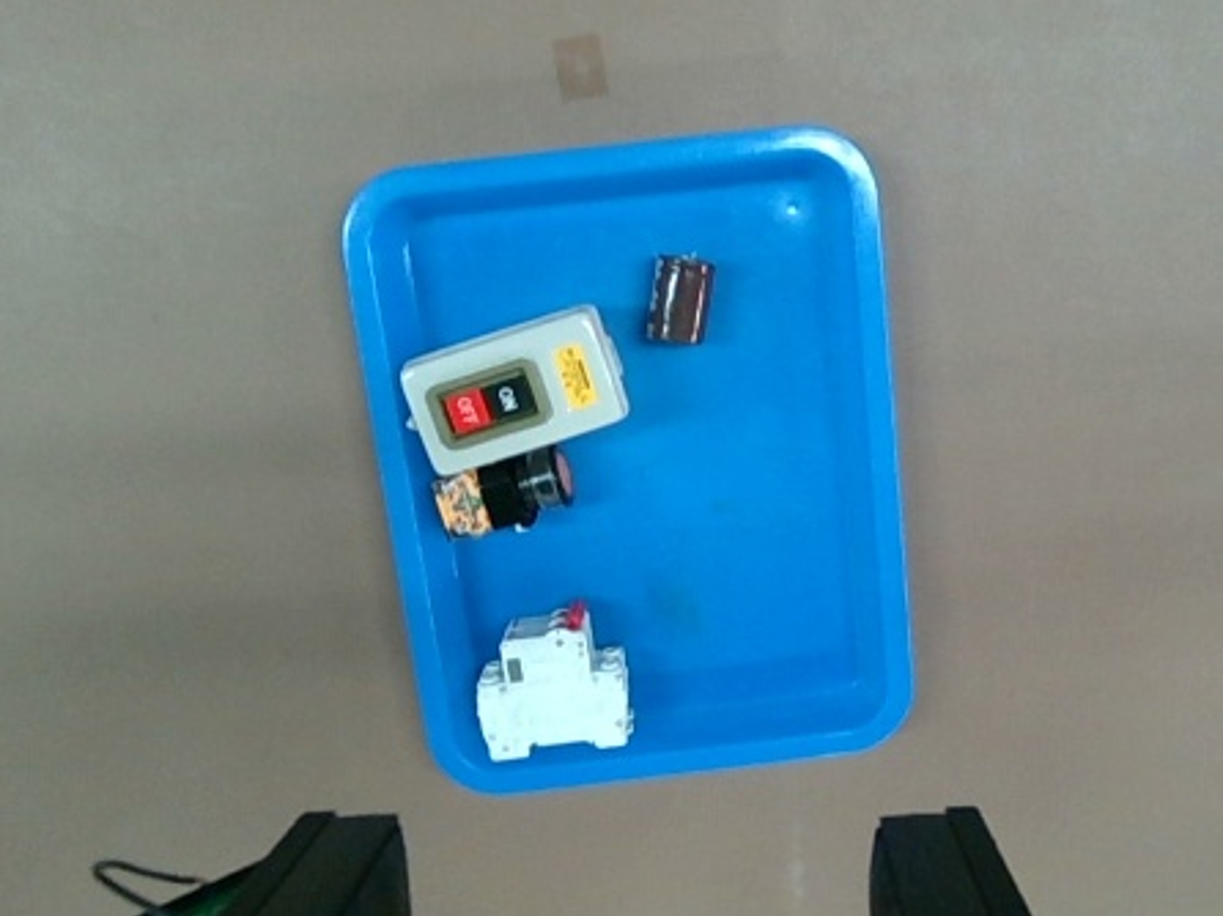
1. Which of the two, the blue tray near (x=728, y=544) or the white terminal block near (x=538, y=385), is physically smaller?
the white terminal block
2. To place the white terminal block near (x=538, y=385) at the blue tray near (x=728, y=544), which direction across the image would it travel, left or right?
right
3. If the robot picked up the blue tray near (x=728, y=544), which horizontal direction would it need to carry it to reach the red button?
left
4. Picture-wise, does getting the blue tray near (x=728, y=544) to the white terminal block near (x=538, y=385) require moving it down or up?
up
